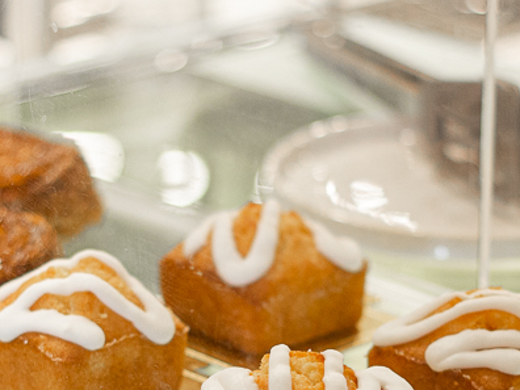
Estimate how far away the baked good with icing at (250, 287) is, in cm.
88.0
